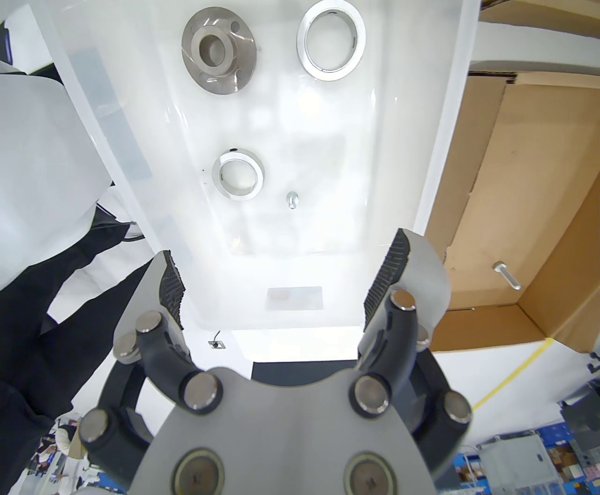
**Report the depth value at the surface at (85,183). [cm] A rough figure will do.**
~26cm.

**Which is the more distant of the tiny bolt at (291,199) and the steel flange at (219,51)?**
The tiny bolt.

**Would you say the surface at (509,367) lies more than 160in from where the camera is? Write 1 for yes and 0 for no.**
0

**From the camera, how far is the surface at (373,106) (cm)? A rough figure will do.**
~19cm.

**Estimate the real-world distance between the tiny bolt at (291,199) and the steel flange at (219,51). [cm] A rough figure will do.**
~13cm.

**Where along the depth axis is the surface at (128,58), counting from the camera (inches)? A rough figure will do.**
~7in.

